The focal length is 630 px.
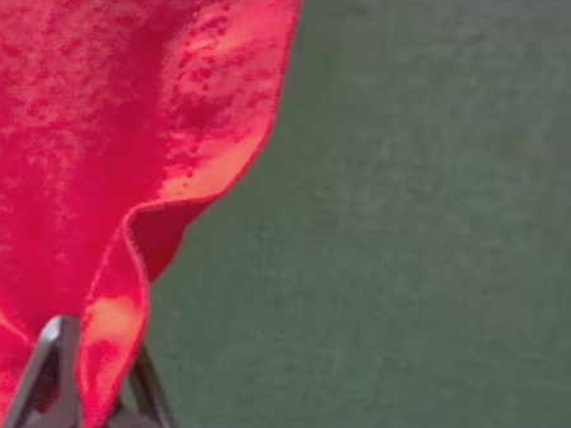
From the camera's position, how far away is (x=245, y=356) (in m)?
0.162

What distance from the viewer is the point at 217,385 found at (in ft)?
0.533

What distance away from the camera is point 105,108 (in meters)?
0.137

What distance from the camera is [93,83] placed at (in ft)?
0.445

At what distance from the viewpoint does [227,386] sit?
0.163 metres

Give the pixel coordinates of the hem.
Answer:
(144, 263)

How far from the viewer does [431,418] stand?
169 mm
